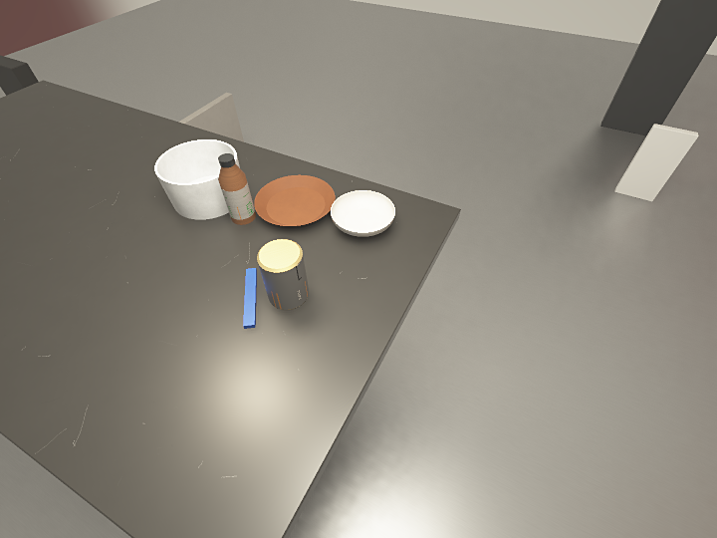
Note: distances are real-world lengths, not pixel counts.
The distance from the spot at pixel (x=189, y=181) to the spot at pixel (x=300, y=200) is 0.28m.
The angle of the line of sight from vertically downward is 41 degrees.
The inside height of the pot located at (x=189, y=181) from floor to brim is 0.09m.
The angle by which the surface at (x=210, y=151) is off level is 88 degrees.
